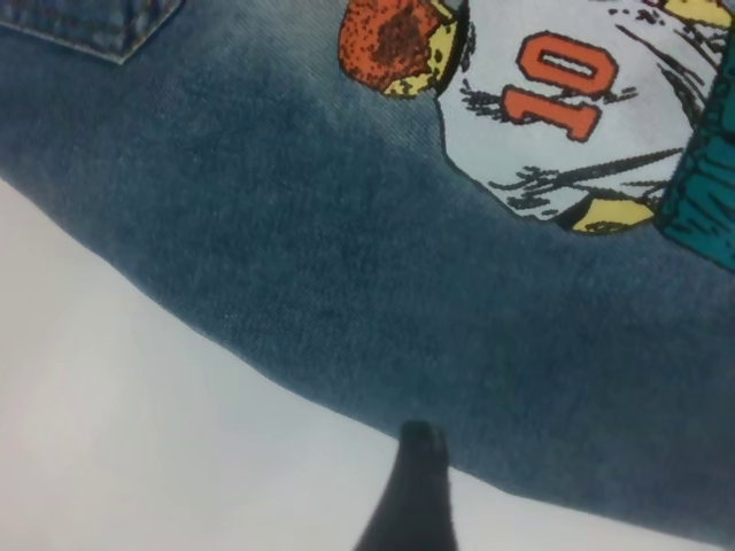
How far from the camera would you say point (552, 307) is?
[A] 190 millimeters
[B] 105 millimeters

A

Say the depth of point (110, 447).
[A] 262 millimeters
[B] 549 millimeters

A

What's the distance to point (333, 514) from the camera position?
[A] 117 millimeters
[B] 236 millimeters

B

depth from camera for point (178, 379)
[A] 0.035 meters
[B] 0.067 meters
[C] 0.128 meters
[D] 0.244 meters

D

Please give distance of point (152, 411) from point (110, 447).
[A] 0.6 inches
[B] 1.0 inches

B

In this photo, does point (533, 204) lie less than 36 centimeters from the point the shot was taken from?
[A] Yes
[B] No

A

